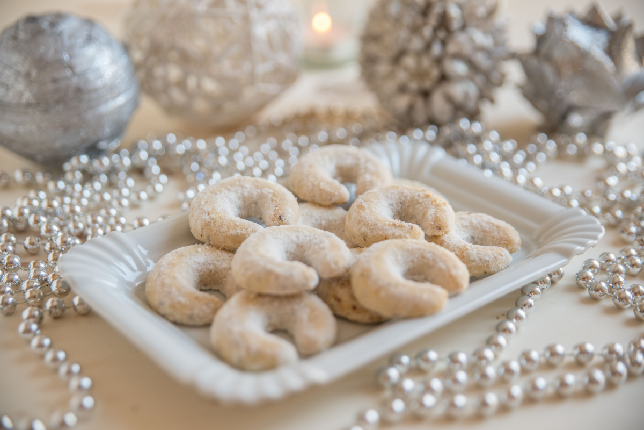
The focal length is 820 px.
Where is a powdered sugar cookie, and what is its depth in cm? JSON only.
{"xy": [266, 317], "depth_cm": 30.9}
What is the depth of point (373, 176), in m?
0.387
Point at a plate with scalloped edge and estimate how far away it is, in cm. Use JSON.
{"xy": [353, 339], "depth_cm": 30.7}
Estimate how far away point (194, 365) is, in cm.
28.6
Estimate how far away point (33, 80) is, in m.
0.402
